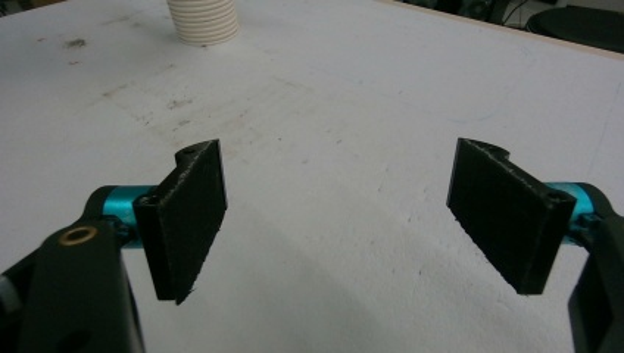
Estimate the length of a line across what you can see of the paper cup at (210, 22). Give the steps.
Actual span ≈ 6.9 cm
Opposite edges: (174, 22), (237, 22)
Span in pixels = 237 − 174 = 63 px
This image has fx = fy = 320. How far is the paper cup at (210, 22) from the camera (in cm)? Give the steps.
Depth = focal length × actual span / span in pixels = 320 × 6.9 / 63 = 35.0 cm
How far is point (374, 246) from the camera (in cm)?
17.5
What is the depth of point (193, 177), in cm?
8.9
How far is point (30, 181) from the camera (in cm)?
21.7
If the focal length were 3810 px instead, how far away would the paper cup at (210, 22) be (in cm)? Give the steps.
Depth = focal length × actual span / span in pixels = 3810 × 6.9 / 63 = 417.3 cm
